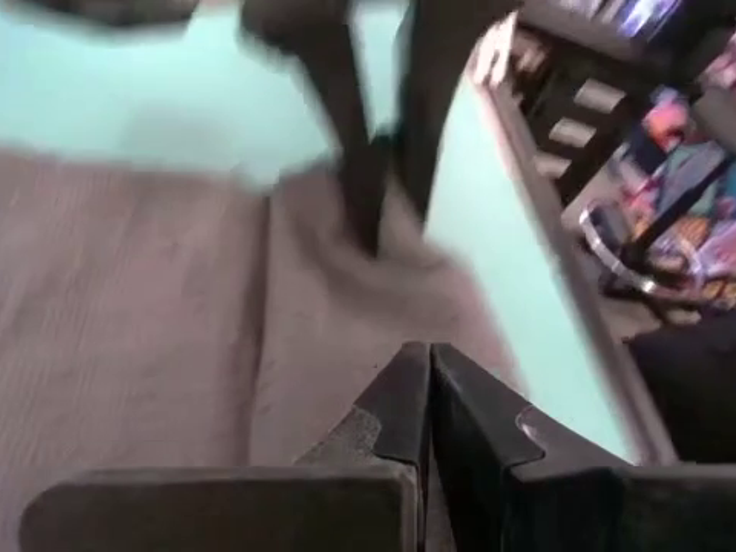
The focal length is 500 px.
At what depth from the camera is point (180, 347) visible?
0.146 meters

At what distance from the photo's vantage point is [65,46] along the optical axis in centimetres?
22.2

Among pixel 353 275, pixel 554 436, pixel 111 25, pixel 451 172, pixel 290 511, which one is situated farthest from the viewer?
pixel 451 172

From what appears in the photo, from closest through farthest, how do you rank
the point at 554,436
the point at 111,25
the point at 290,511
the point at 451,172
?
1. the point at 290,511
2. the point at 554,436
3. the point at 111,25
4. the point at 451,172

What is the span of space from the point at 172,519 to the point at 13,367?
12.2 centimetres

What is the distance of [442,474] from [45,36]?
250 mm

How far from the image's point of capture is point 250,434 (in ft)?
0.439

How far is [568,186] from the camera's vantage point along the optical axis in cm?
60.4

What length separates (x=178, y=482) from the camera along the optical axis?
0.035 metres

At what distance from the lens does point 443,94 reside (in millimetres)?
142

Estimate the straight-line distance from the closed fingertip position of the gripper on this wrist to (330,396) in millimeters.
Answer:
50

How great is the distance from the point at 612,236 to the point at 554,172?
1.624 m

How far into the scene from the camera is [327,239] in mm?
188

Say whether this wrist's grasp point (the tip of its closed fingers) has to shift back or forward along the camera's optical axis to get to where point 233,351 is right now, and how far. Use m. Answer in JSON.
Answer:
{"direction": "forward", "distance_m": 0.042}

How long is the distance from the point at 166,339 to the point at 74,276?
0.035m

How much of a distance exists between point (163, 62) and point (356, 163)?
145mm

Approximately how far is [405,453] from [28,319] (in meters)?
0.125

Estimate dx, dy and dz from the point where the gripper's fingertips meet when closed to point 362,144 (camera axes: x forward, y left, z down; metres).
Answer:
(0.041, 0.015, -0.060)

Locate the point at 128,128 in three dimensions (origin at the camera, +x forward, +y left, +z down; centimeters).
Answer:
(20.2, 9.7, -6.0)

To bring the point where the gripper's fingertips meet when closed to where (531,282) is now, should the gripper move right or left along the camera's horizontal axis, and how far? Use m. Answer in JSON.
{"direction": "right", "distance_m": 0.060}

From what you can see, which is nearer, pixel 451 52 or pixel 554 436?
pixel 554 436

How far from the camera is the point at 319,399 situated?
0.482ft

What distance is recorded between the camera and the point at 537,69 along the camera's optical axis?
49.6 centimetres

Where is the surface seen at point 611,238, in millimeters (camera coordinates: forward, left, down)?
(1998, -994, -154)

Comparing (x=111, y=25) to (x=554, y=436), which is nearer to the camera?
(x=554, y=436)

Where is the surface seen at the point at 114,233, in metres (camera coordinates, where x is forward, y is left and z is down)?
(0.166, 0.084, -0.014)

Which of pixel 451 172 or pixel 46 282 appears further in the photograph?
pixel 451 172
